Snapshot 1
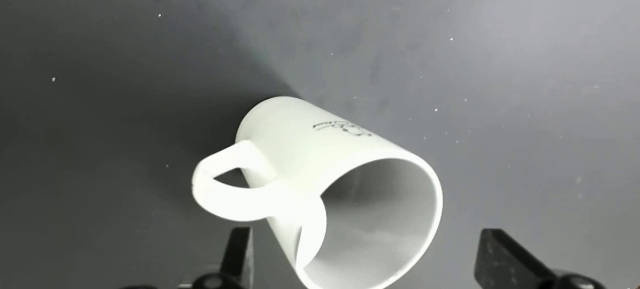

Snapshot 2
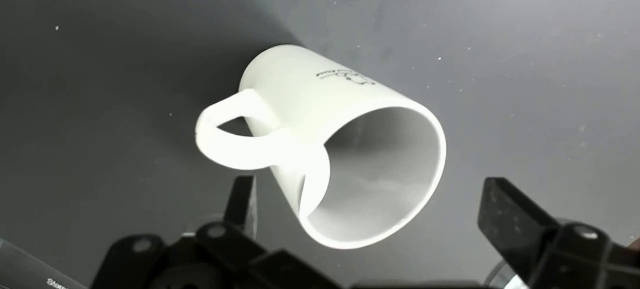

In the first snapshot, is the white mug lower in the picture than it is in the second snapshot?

yes

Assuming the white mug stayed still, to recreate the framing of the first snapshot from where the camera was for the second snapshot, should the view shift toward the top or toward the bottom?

toward the top

